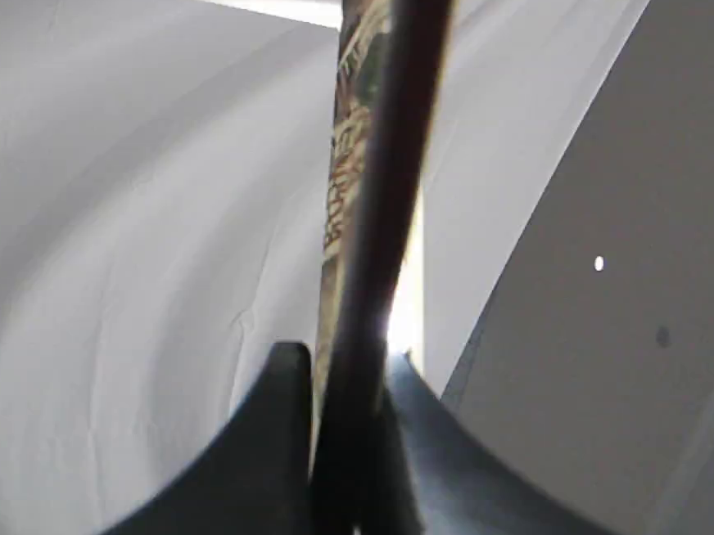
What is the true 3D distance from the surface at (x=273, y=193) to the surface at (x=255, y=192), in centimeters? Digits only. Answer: 3.4
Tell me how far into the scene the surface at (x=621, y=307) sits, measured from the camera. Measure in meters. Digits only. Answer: 3.085
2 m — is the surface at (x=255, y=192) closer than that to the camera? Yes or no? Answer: yes
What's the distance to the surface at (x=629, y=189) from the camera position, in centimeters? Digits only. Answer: 287.7
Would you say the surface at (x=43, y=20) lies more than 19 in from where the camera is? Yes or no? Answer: yes
